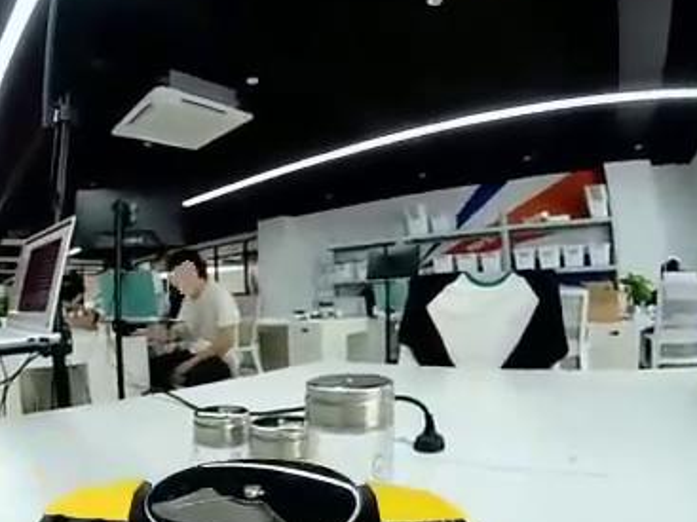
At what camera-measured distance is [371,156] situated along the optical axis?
524.1 centimetres

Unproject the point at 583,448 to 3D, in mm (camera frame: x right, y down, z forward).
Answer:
(291, 202, 372)

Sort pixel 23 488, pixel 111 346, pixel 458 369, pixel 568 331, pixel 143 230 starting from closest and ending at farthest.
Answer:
pixel 23 488, pixel 458 369, pixel 111 346, pixel 143 230, pixel 568 331

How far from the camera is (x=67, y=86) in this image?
252.7cm

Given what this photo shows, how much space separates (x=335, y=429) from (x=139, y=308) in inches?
75.33

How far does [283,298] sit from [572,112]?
4557 millimetres

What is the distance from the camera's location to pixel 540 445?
1.331 feet

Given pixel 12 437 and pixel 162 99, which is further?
pixel 162 99

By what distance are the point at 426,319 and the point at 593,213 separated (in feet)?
14.262

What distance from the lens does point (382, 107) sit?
12.672 feet

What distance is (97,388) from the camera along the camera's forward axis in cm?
173.1

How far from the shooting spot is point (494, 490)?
305mm

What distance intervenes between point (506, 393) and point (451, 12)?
281.1 centimetres

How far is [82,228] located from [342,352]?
8.558 ft

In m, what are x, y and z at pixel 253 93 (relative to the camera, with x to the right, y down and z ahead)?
(-0.798, -1.558, 3.383)

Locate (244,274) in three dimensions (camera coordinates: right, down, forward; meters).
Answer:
(-1.462, 0.180, 5.474)

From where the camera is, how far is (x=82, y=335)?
1.760m

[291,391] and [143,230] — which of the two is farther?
[143,230]

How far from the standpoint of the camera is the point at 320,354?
3.456 meters

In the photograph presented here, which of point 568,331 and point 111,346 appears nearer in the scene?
point 111,346

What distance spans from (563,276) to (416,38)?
10.550ft

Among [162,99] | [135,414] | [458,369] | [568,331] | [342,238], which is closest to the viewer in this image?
[135,414]

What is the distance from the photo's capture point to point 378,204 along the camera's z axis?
5.763 m
